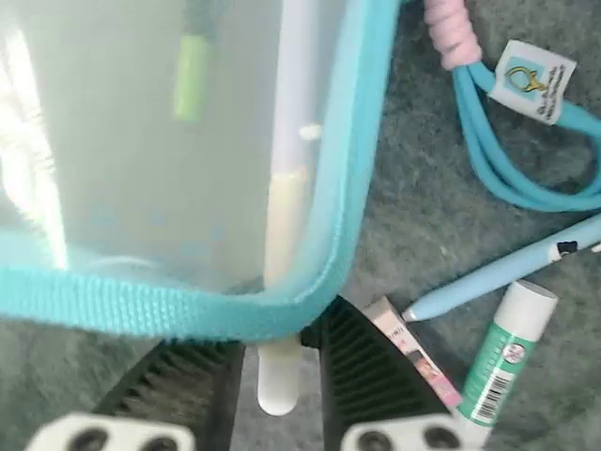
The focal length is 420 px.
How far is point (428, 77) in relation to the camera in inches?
7.83

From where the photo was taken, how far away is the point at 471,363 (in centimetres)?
21.7

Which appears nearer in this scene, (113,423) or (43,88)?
(113,423)

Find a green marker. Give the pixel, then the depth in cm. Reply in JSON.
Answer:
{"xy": [192, 75], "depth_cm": 18.1}

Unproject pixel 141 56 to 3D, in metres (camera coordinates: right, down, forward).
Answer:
(-0.071, -0.071, 0.180)

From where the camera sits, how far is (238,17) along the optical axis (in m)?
0.18

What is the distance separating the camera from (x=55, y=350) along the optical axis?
228mm

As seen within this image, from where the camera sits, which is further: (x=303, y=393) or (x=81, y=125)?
(x=303, y=393)

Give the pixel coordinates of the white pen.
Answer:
[290, 140]

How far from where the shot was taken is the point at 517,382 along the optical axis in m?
0.22

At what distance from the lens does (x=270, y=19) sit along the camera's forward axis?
0.18 metres

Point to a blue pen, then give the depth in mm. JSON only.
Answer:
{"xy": [508, 272], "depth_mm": 199}

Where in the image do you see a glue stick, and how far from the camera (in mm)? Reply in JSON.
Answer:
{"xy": [508, 352], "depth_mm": 199}

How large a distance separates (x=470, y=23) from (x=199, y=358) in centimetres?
18.3

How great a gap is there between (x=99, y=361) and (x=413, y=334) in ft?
0.54

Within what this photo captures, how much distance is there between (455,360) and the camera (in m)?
0.22

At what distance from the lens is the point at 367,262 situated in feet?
0.70

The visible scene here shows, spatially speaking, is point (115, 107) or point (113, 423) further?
point (115, 107)

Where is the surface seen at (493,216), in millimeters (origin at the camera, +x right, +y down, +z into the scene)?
(90, -5, 207)

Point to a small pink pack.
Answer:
(408, 352)

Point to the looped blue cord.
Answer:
(509, 177)

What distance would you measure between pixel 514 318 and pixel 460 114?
0.10m
